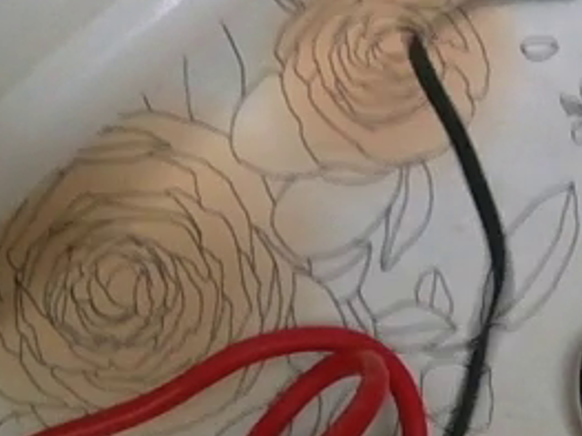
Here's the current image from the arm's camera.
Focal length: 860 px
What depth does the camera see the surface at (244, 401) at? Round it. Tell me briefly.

The camera is separated from the surface at (244, 401) by 4 in.

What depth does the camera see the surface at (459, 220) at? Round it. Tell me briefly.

The camera is separated from the surface at (459, 220) by 4 in.

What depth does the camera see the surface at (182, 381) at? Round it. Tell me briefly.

The camera is separated from the surface at (182, 381) by 4 in.

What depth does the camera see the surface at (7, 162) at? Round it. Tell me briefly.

The camera is separated from the surface at (7, 162) by 3 in.

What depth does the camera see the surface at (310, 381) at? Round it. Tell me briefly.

The camera is separated from the surface at (310, 381) by 4 in.

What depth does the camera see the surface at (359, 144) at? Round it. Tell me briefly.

The camera is separated from the surface at (359, 144) by 4 in.

